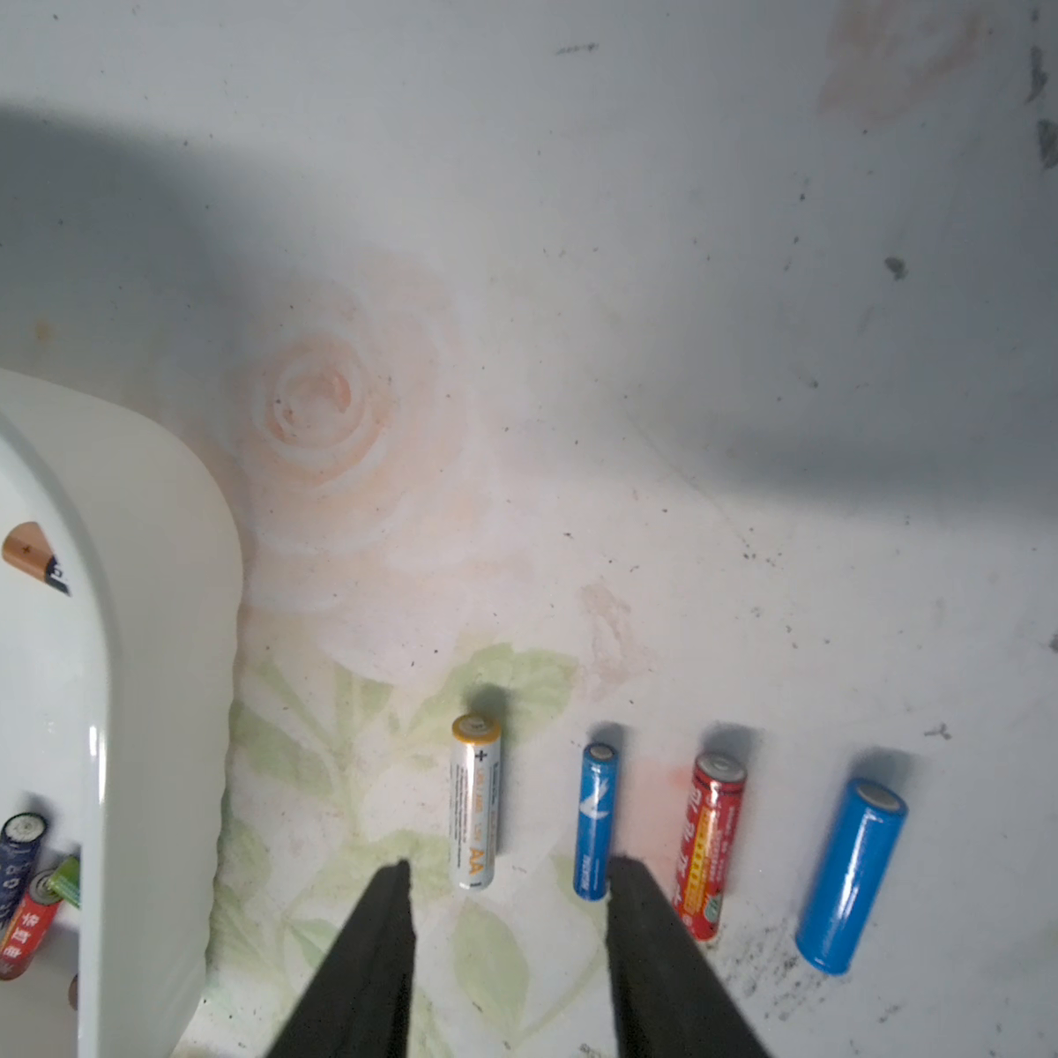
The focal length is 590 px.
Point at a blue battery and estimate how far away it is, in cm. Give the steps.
Location: (871, 813)
Opposite edges: (819, 969), (881, 786)
Size in pixels = √((881 - 819)² + (969 - 786)²) = 193 px
Actual size ≈ 5.2 cm
Distance = focal length · actual size / size in pixels = 590 · 5.2 / 193 = 15.9 cm
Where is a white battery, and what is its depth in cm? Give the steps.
Location: (478, 743)
Opposite edges: (472, 890), (477, 713)
Size in pixels = √((477 - 472)² + (890 - 713)²) = 177 px
Actual size ≈ 5.1 cm
Distance = focal length · actual size / size in pixels = 590 · 5.1 / 177 = 17.0 cm
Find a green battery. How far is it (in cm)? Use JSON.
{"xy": [66, 879], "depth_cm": 21.6}
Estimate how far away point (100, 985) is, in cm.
13.7
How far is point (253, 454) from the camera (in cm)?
17.4
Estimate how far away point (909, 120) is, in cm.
12.6
